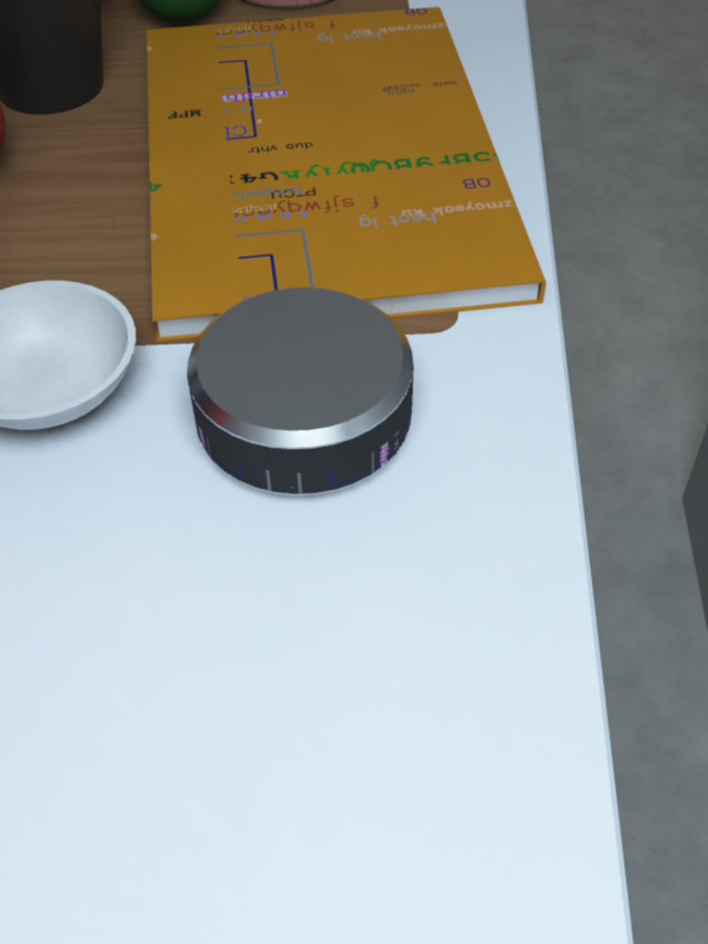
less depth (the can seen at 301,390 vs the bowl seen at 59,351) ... the can
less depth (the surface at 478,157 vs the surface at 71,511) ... the surface at 71,511
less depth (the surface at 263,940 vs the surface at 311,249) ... the surface at 263,940
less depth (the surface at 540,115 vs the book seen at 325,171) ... the book seen at 325,171
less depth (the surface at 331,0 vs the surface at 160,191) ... the surface at 160,191
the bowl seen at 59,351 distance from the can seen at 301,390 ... 121 millimeters
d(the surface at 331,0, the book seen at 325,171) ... 190 millimeters
